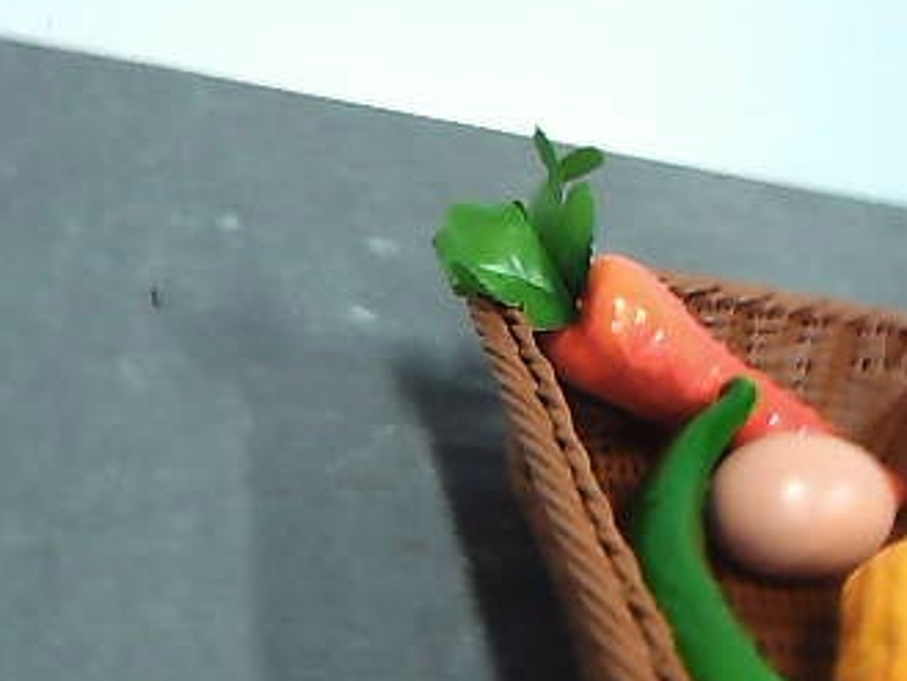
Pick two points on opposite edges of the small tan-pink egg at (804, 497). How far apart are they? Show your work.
Physical size ≈ 4.5 cm
Edges: (804, 431), (804, 577)
Size in the image = 577 - 431 = 146 px
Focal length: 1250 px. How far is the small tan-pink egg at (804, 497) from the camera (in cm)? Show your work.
Depth = focal length × physical size / size in the image = 1250 × 4.5 / 146 = 38.5 cm
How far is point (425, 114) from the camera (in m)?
0.747
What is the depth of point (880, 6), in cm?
75.6
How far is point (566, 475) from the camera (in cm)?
30.5
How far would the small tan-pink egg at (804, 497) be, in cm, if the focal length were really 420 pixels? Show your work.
Depth = focal length × physical size / size in the image = 420 × 4.5 / 146 = 12.9 cm
